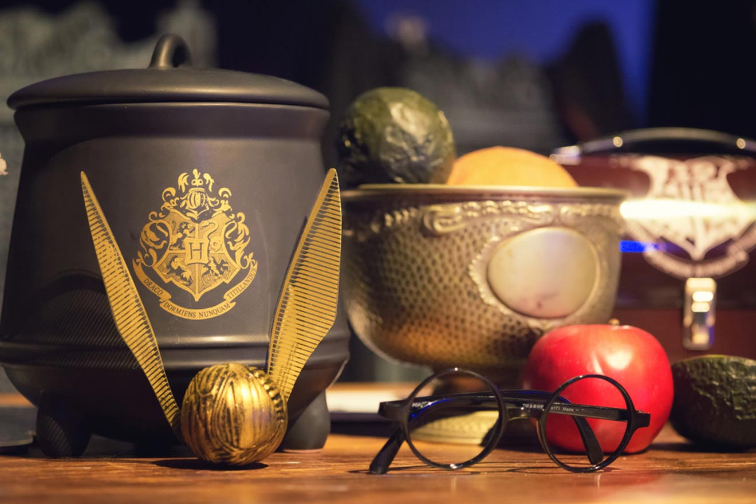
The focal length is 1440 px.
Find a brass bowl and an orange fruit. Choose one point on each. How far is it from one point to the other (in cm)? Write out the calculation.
Brass bowl: at (475, 270), depth ≈ 85.4 cm
Orange fruit: at (508, 169), depth ≈ 87.4 cm
Gap across the image ≈ 6.5 cm
Depth gap = 87.4 - 85.4 = 2.0 cm
Total distance = sqrt(gap across the image^2 + depth gap^2) = sqrt(6.5^2 + 2.0^2) = 6.8 cm
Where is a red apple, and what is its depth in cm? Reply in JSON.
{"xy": [612, 362], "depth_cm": 79.2}
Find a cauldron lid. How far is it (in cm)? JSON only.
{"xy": [166, 84], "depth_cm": 74.3}
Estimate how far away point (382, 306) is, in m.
0.88
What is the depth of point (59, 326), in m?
0.75
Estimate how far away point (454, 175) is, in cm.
88.7
